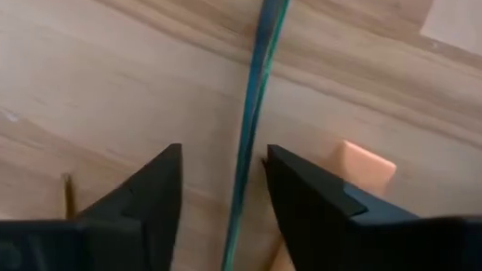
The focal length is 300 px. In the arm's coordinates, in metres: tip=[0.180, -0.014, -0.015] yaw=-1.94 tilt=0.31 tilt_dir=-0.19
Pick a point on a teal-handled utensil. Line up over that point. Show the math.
Teal-handled utensil: at (258, 84)
Spot straight below the gripper: (229, 152)
Gap right in the picture ≈ 0.010 m
Gap up in the picture ≈ 0.025 m
Picture right, in the arm's axes = (cos(yaw), sin(yaw)) = (cos(-1.94), sin(-1.94)) = (-0.361, -0.933)
Picture up, in the arm's axes = (-sin(yaw), cos(yaw)) = (0.933, -0.361)
Move = gap right × picture right + gap up × picture up = 0.010 × (-0.361, -0.933) + 0.025 × (0.933, -0.361) = (0.020, -0.018) m
New position = tip + move = (0.180, -0.014) + (0.020, -0.018) = (0.200, -0.032) m
Length of the move = √(0.020² + (-0.018)²) = 0.027 m
Lined up to begin with (within 0.02 m)? 0.027 ≥ 0.02, so no
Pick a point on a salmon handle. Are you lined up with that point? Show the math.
Salmon handle: at (367, 164)
Spot straight below the gripper: (229, 152)
Gap right in the picture ≈ 0.048 m
Gap up in the picture ≈ -0.003 m
Picture right, in the arm's axes = (cos(yaw), sin(yaw)) = (cos(-1.94), sin(-1.94)) = (-0.361, -0.933)
Picture up, in the arm's axes = (-sin(yaw), cos(yaw)) = (0.933, -0.361)
Move = gap right × picture right + gap up × picture up = 0.048 × (-0.361, -0.933) + (-0.003) × (0.933, -0.361) = (-0.020, -0.044) m
New position = tip + move = (0.180, -0.014) + (-0.020, -0.044) = (0.160, -0.058) m
Length of the move = √((-0.020)² + (-0.044)²) = 0.048 m
Lined up (within 0.02 m)? 0.048 ≥ 0.02, so no
